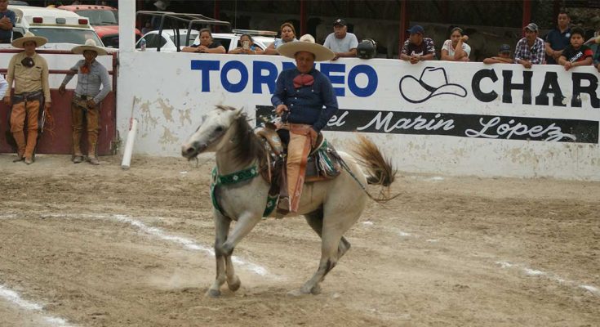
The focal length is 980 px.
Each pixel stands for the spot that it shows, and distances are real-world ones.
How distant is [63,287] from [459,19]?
2326 cm

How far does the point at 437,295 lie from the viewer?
843cm

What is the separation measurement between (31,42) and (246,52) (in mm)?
3320

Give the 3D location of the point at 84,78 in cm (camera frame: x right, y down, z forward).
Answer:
(-334, -132, 1523)

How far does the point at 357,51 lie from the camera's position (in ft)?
49.5

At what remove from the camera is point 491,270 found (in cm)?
952

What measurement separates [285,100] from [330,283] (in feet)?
5.57

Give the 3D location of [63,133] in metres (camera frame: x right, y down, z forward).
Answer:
(-3.77, -0.47, 15.67)

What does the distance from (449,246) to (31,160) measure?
24.4ft

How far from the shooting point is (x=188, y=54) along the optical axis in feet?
51.3

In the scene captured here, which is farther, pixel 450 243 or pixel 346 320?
pixel 450 243

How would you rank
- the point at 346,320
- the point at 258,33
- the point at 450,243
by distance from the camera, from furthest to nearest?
1. the point at 258,33
2. the point at 450,243
3. the point at 346,320

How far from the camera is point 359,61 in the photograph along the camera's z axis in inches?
593

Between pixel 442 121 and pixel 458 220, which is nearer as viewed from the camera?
pixel 458 220

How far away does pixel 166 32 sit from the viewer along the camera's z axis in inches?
884

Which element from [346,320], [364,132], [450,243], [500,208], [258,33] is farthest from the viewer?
[258,33]

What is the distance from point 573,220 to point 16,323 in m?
7.34

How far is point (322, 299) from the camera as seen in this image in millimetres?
8164

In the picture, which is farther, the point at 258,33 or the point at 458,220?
the point at 258,33

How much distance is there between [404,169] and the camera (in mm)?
15055

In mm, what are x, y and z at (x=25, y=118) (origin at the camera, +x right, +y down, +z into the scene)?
(-4284, -708, 15359)

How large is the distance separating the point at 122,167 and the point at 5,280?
6699 millimetres

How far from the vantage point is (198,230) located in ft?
35.9
